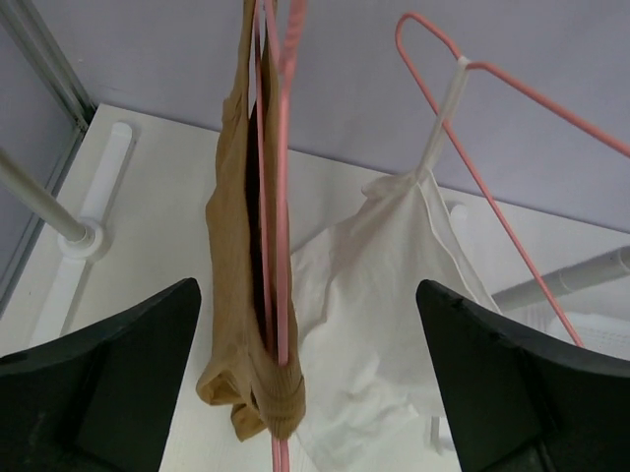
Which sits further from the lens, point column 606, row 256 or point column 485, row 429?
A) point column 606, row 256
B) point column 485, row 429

A

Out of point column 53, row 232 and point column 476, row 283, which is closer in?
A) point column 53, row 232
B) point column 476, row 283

B

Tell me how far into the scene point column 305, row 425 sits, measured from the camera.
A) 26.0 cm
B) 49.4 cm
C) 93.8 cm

B

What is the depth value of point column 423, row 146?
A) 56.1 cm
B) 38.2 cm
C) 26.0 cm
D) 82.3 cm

A

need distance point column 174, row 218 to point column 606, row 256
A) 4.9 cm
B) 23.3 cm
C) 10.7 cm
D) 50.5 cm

D

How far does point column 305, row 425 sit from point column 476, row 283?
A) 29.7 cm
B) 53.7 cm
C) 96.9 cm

A

